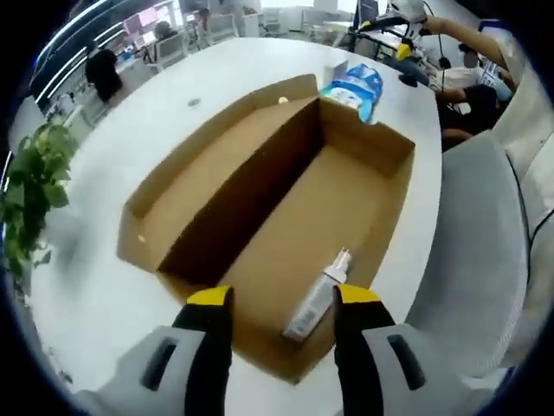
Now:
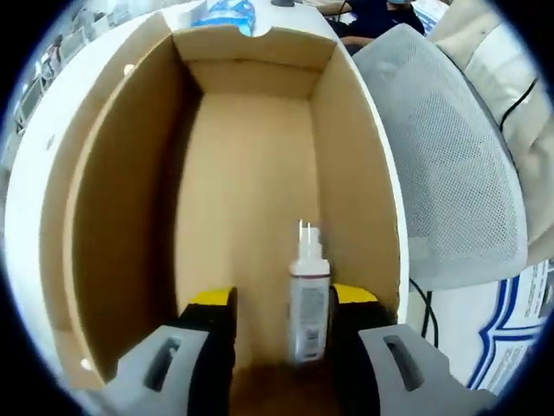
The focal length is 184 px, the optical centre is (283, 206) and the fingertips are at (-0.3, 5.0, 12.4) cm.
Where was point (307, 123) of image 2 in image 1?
[380, 194]
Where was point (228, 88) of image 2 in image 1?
[342, 148]
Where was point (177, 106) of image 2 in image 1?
[302, 150]
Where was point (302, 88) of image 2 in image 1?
[387, 169]
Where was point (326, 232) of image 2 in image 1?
[356, 259]
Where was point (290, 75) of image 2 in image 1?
[381, 157]
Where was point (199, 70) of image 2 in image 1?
[328, 128]
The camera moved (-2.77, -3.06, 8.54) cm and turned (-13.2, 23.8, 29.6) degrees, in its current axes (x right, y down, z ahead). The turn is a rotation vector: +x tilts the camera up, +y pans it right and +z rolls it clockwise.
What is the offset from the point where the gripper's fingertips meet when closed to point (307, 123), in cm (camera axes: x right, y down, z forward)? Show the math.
In image 1: (380, 194)
Lens distortion: too large to triangulate
Estimated depth ≈ 18.4 cm
Right of the camera ≈ 2.6 cm
Down from the camera ≈ -9.0 cm
From the fingertips = (right, down, depth) - fingertips = (2.6, -9.0, 18.4) - (-0.3, 5.0, 12.4) = (2.9, -14.0, 6.0) cm
Between the fingers? no
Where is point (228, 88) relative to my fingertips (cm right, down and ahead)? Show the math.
In image 1: (342, 148)
Lens distortion: too large to triangulate
Estimated depth ≈ 16.6 cm
Right of the camera ≈ -6.2 cm
Down from the camera ≈ -13.0 cm
From the fingertips = (right, down, depth) - fingertips = (-6.2, -13.0, 16.6) - (-0.3, 5.0, 12.4) = (-5.9, -18.0, 4.2) cm
Between the fingers? no
